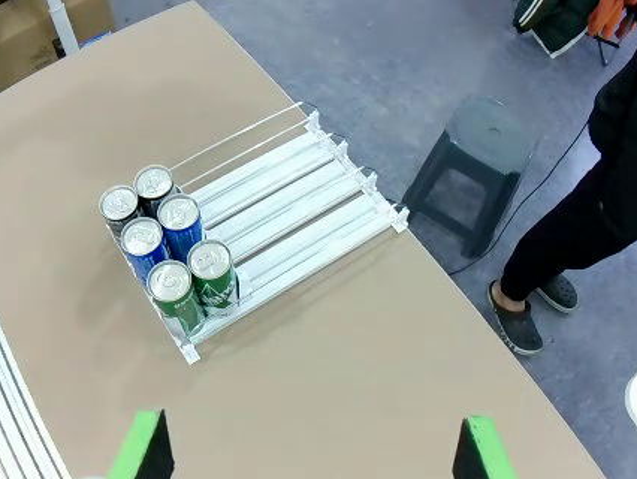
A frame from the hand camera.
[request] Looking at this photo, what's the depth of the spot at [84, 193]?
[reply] 80.7 cm
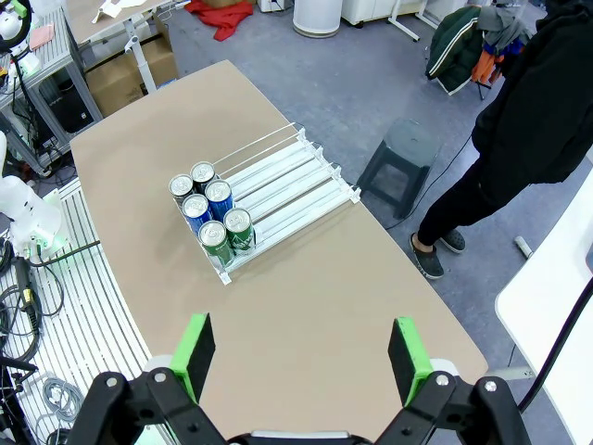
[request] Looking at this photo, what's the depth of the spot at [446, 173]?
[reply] 194.3 cm
